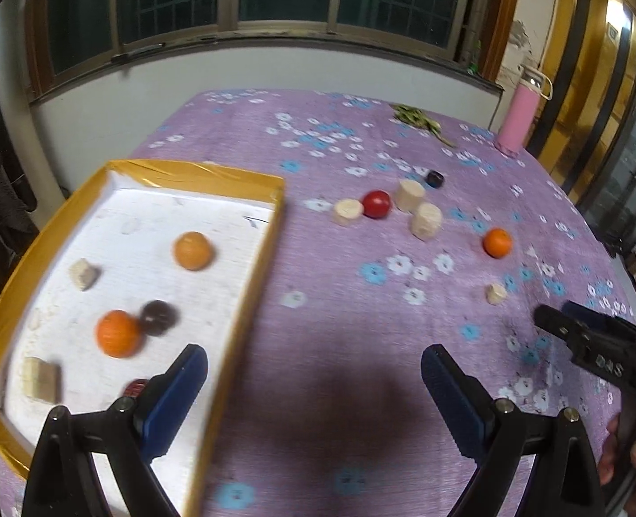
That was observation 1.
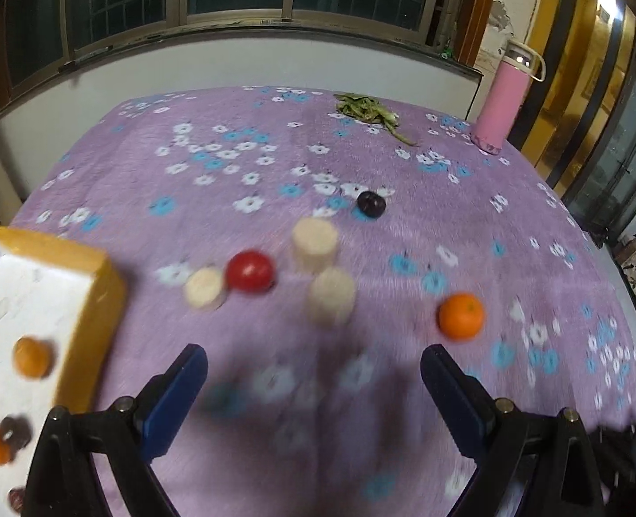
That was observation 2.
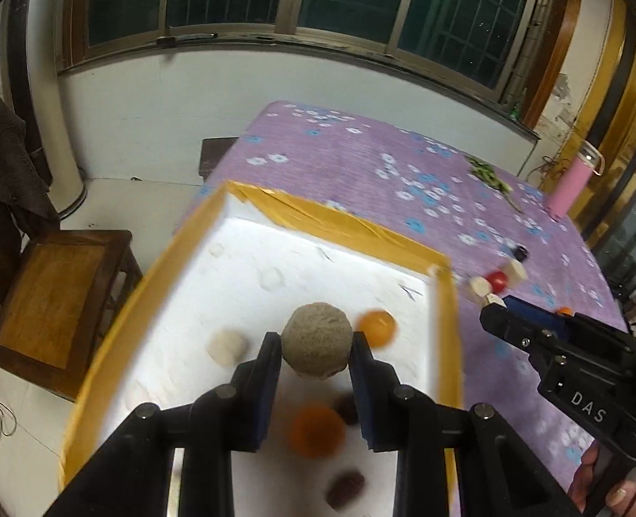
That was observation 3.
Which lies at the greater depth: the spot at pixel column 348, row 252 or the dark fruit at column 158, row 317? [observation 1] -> The spot at pixel column 348, row 252.
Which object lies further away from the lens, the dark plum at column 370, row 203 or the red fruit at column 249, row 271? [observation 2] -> The dark plum.
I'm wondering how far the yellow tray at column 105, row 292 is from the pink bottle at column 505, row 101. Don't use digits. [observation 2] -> Sixty centimetres.
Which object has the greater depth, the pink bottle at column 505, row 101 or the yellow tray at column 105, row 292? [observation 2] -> The pink bottle.
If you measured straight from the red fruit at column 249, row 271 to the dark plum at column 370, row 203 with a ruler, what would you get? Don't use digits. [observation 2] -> Thirteen centimetres.
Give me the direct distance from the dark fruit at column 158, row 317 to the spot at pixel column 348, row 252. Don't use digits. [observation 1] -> Seventeen centimetres.
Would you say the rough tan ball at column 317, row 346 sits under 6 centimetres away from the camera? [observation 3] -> Nope.
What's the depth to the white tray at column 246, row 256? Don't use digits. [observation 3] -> Twenty-four centimetres.
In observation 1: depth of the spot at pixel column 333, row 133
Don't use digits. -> Forty-two centimetres.
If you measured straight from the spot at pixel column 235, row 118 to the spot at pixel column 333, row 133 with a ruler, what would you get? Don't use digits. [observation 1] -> Seventeen centimetres.
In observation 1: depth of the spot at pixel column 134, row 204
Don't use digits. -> Twenty-five centimetres.
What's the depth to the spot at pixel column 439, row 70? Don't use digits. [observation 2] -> Ninety-three centimetres.
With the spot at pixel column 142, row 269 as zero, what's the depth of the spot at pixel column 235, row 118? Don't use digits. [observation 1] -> Twenty centimetres.
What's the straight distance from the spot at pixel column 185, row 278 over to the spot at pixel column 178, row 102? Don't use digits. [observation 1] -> One hundred twenty-nine centimetres.
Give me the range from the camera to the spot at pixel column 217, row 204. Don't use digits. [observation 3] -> Twenty-three centimetres.
